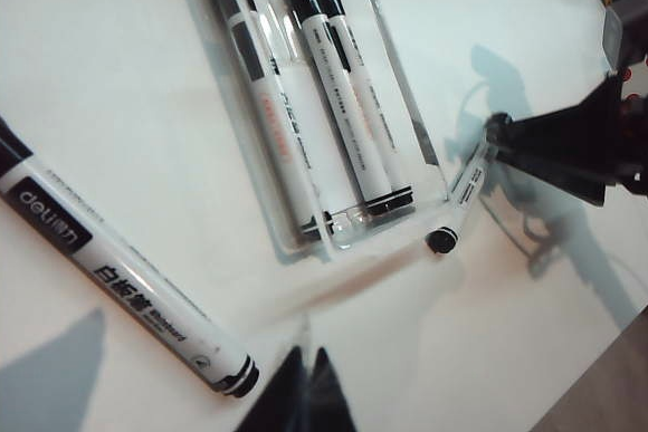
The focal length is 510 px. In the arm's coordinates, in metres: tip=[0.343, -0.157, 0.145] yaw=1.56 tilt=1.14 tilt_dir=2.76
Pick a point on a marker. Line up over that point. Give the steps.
Marker: at (31, 189)
Going straight down, the gripper lands at: (119, 400)
Error right in the picture ≈ -0.047 m
Error up in the picture ≈ 0.057 m
Picture right, in the arm's axes = (cos(yaw), sin(yaw)) = (cos(1.56), sin(1.56)) = (0.011, 1.000)
Picture up, in the arm's axes = (-sin(yaw), cos(yaw)) = (-1.000, 0.011)
Move = error right * picture right + error up * picture up = -0.047 * (0.011, 1.000) + 0.057 * (-1.000, 0.011) = (-0.058, -0.046) m
Target = tip + move = (0.343, -0.157) + (-0.058, -0.046) = (0.285, -0.203) m
Length of the move = sqrt((-0.058)^2 + (-0.046)^2) = 0.074 m
Lined up before the move (within 0.02 m)? 0.074 >= 0.02, so no
